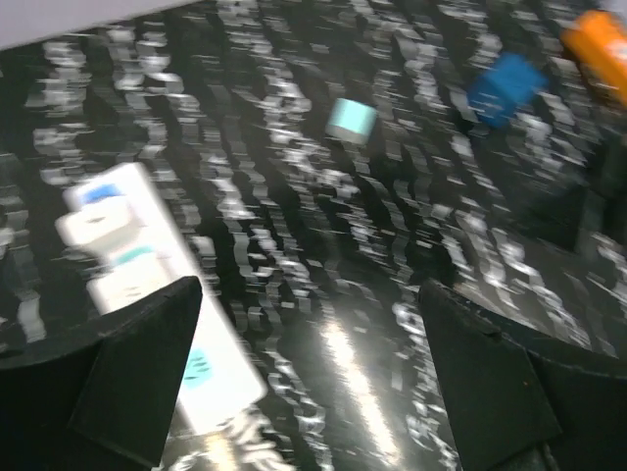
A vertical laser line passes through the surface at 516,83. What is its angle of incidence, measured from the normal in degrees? ~1 degree
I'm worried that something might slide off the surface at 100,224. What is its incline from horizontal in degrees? ~2 degrees
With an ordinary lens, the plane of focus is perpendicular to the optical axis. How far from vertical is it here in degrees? ~74 degrees
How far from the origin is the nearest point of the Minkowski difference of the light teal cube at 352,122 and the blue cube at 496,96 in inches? ~5 inches
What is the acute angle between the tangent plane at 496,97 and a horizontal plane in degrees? ~88 degrees
